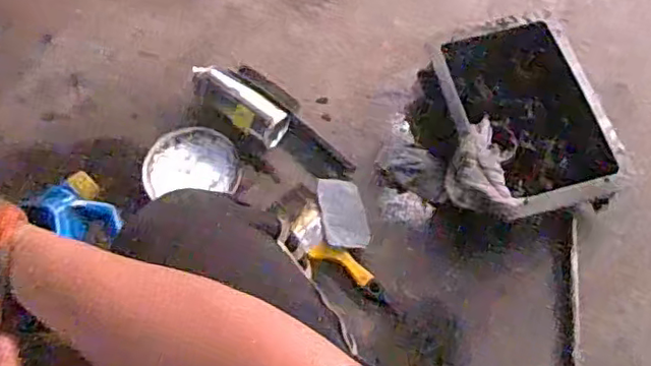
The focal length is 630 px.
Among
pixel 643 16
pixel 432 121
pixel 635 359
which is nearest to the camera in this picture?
pixel 635 359

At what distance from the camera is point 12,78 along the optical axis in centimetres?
106.2

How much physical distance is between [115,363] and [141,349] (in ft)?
0.067

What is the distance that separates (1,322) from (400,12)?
89.2cm

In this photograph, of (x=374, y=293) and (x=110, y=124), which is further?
(x=110, y=124)

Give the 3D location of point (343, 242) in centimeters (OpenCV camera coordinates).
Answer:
(2.7, 9.0, 94.9)

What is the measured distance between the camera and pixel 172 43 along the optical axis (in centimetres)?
111.2

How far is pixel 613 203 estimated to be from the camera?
3.321ft

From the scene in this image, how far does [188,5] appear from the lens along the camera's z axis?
3.742 ft

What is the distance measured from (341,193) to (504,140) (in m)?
0.274

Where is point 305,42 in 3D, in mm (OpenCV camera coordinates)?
(-35, -252, 1122)

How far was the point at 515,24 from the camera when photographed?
1.001 meters

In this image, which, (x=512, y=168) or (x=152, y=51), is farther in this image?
(x=152, y=51)

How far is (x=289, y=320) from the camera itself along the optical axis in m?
0.399

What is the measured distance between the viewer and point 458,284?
940 millimetres

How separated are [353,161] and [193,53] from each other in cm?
34.9

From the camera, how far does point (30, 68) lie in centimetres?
107.5

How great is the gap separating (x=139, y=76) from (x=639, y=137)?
0.842m

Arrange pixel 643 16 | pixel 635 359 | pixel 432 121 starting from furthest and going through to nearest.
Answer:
pixel 643 16 > pixel 432 121 > pixel 635 359

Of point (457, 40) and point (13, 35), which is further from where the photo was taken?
point (13, 35)

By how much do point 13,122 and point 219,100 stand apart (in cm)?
34.1

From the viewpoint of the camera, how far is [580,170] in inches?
37.37

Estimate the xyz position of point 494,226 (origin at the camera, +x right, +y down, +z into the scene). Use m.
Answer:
(0.256, 0.065, 0.950)
